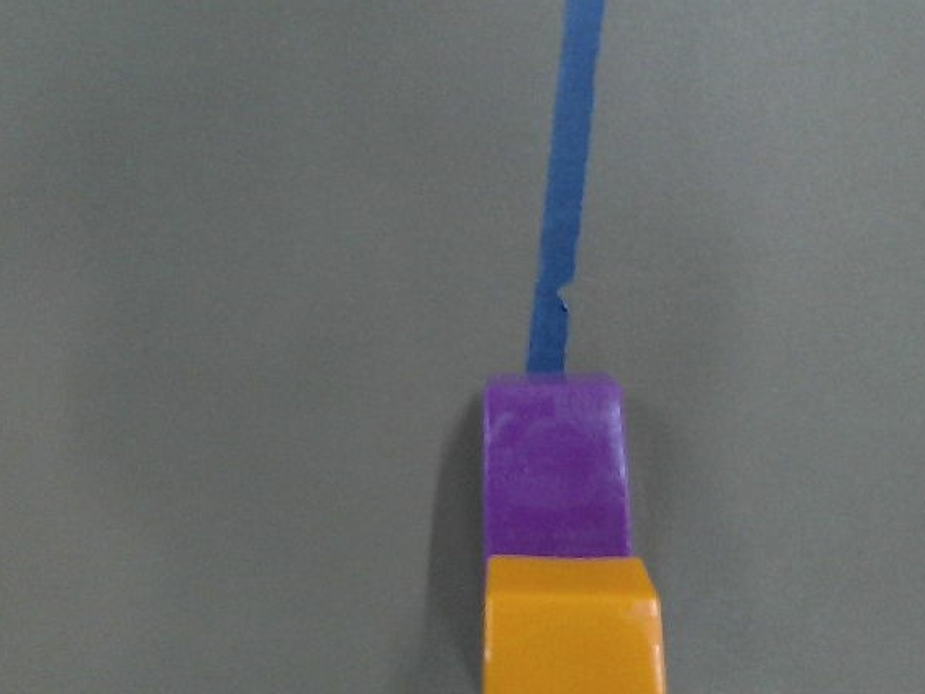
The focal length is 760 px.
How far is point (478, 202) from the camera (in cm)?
19.7
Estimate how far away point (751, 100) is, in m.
0.196
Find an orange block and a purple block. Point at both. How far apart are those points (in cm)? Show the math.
Orange block: pixel (569, 650), depth: about 13.1 cm
Purple block: pixel (553, 470), depth: about 16.9 cm
Offset across the image: about 2.5 cm
Depth offset = 16.9 - 13.1 = 3.8 cm
Distance = sqrt(offset across the image^2 + depth offset^2) = sqrt(2.5^2 + 3.8^2) = 4.5 cm
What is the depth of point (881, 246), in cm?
19.6
